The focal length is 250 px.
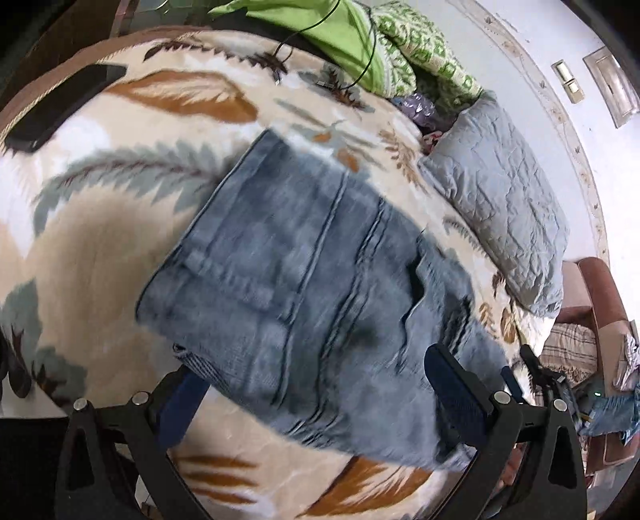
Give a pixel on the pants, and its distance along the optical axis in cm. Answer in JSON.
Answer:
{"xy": [320, 288], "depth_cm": 13.4}

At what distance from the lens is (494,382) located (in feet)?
0.85

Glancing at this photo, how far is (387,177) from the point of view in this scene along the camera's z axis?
0.32 m

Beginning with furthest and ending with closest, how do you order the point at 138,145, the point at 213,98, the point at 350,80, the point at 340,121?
the point at 350,80 > the point at 340,121 > the point at 213,98 > the point at 138,145

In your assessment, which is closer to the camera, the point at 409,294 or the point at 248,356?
the point at 248,356

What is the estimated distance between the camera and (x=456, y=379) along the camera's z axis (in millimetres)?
77

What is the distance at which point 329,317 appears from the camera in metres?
0.13

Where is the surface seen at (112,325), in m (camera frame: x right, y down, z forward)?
(-0.106, 0.025, 0.091)

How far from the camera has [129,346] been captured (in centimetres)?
9.3

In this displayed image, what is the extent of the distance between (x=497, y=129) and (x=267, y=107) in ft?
1.86

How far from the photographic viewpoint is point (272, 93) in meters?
0.25

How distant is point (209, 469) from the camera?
0.307 ft

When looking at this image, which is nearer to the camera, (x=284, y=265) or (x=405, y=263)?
(x=284, y=265)

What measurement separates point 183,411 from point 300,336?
0.07 metres

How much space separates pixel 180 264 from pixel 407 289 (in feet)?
0.49

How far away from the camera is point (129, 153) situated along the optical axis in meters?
0.12

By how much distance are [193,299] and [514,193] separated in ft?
2.16

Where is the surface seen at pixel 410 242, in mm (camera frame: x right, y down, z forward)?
(74, -26, 188)
